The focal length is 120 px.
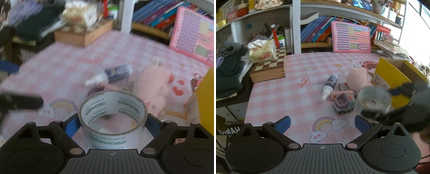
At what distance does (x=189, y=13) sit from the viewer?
38.2 centimetres

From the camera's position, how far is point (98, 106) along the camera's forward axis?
156mm

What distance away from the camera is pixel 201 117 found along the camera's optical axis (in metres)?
0.17

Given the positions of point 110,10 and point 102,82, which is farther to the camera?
point 110,10

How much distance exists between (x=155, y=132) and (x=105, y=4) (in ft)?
1.96

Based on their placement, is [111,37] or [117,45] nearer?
[117,45]

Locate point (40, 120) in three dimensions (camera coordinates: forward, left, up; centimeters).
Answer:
(21.0, 13.0, -6.5)

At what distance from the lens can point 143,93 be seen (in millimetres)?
209

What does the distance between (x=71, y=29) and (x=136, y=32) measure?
1.038 feet

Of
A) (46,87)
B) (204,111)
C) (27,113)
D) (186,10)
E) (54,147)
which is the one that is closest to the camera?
(54,147)

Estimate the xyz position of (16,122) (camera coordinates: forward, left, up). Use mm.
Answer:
(197, 186, -73)

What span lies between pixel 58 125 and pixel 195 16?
61.4 centimetres

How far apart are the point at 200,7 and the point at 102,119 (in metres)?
0.77

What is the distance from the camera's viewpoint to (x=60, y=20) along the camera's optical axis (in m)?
0.47

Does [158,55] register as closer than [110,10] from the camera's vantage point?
Yes

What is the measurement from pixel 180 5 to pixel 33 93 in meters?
0.66

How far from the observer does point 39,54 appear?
0.37m

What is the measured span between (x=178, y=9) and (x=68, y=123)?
0.58 meters

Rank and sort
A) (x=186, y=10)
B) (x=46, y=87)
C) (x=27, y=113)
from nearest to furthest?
(x=27, y=113) → (x=46, y=87) → (x=186, y=10)

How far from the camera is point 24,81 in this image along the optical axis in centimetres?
27.9

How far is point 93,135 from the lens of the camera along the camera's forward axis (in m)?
0.10

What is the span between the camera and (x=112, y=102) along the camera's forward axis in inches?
6.38

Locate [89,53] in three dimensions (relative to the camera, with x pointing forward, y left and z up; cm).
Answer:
(38.1, 5.7, 10.4)
